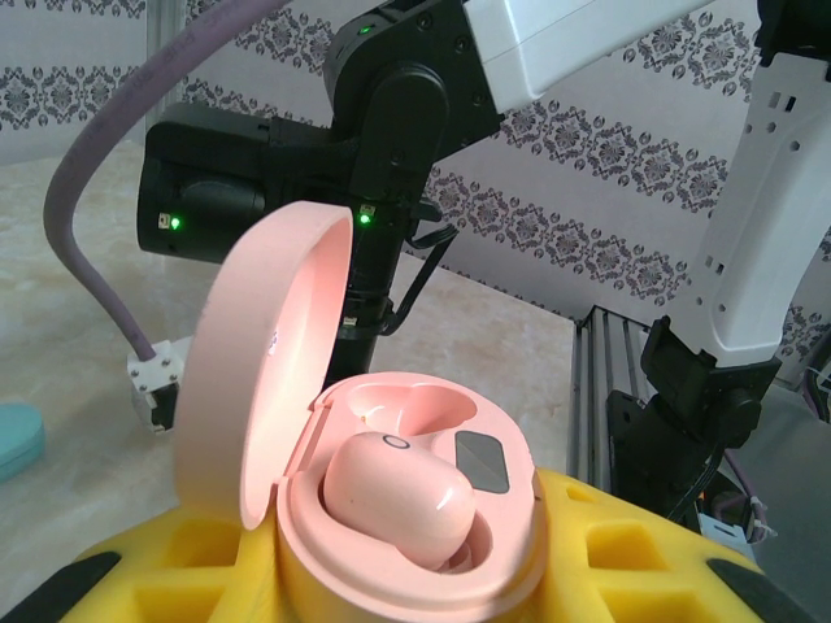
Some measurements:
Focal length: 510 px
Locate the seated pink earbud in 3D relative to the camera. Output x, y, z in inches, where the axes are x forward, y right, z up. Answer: (2.8, -0.1, -1.0)
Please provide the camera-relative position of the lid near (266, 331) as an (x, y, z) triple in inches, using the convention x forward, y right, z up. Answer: (2.4, -0.7, -0.1)
